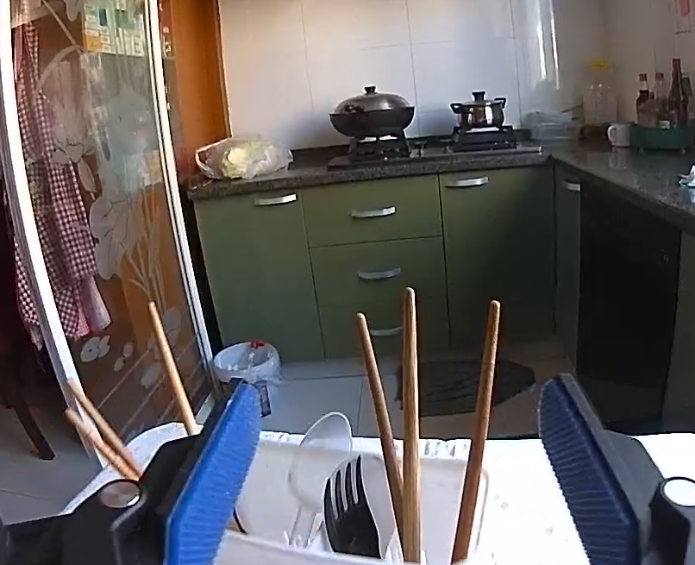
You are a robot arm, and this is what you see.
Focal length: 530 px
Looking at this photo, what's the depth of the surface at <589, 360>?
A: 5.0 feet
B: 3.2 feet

A

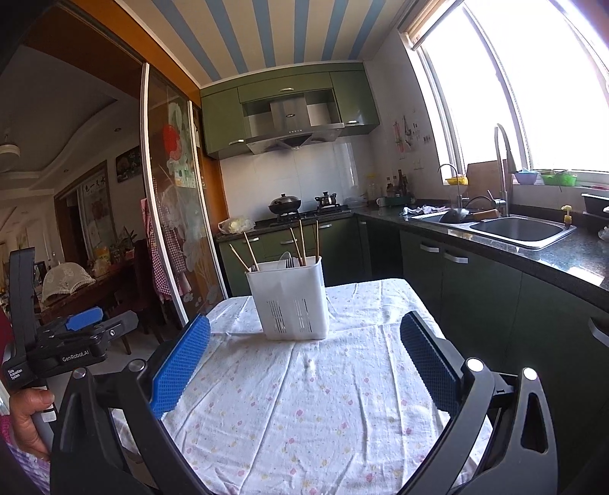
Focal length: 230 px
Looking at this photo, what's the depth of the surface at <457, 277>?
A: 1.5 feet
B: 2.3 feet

B

